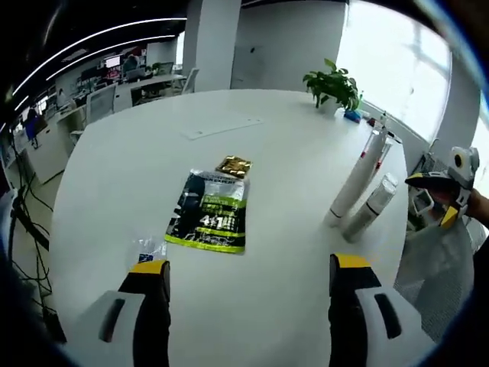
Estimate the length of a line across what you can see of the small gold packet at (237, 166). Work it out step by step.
Physical size ≈ 6.1 cm
Edge pixels: (222, 162), (248, 170)
Size in the image = √((248 − 222)² + (170 − 162)²) = 27 px
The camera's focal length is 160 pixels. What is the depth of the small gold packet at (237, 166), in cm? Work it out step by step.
Distance = focal length × physical size / size in the image = 160 × 6.1 / 27 = 36.1 cm
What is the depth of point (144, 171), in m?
0.302
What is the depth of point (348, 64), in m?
1.536
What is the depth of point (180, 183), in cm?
29.1
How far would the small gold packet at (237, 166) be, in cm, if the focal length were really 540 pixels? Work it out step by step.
Distance = focal length × physical size / size in the image = 540 × 6.1 / 27 = 122.0 cm
